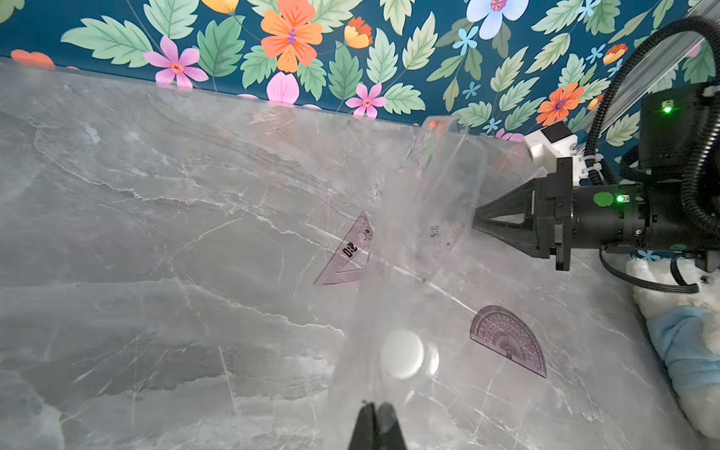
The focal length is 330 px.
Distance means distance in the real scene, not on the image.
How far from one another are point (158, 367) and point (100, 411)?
0.123 feet

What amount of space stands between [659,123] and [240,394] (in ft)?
1.233

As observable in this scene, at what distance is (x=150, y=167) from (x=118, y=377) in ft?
0.597

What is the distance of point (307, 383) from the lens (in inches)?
10.74

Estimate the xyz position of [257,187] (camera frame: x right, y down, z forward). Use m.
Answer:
(-0.108, -0.037, 0.363)

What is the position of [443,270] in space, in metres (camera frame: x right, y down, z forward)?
(0.101, 0.051, 0.386)

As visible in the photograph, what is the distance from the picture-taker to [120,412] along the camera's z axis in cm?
22.8

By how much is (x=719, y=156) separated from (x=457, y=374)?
0.854 ft

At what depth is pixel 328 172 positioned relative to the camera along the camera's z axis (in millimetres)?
409

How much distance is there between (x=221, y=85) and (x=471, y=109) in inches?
15.22

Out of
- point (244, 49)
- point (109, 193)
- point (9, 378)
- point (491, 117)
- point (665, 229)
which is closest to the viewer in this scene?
point (9, 378)

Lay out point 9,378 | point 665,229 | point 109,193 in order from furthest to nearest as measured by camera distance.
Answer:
point 109,193 > point 665,229 > point 9,378

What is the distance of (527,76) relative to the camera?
1.747 feet

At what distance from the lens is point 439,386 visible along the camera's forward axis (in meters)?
0.307

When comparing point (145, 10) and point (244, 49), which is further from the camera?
point (244, 49)

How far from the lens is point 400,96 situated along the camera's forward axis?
510 mm

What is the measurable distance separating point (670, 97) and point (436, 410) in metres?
0.306

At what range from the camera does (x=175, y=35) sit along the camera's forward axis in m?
0.386

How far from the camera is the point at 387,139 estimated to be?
1.585 ft

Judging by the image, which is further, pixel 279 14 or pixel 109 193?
pixel 279 14

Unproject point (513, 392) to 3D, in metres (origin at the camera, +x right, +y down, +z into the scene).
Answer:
(0.161, 0.163, 0.329)

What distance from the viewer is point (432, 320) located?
344mm

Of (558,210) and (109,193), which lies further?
(109,193)
